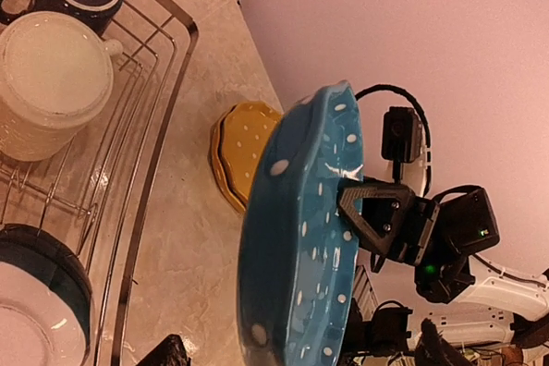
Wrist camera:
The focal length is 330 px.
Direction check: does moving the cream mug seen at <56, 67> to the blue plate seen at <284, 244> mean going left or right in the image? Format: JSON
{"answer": "right"}

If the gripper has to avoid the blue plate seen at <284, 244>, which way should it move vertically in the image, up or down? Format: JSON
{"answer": "down"}

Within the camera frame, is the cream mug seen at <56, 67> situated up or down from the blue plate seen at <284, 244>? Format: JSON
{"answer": "up"}

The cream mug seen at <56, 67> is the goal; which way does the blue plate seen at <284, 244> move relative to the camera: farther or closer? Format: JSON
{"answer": "farther"}

